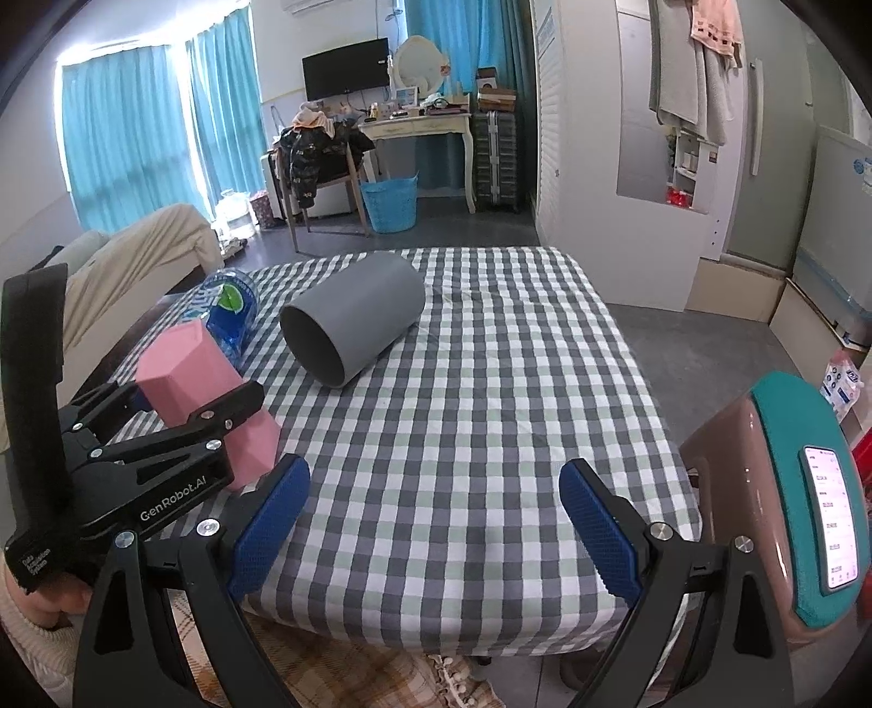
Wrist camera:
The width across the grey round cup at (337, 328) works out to 3 inches.
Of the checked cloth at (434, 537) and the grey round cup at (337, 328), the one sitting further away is the grey round cup.
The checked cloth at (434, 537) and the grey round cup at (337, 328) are 5 inches apart.
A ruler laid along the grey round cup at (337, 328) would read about 5 inches.
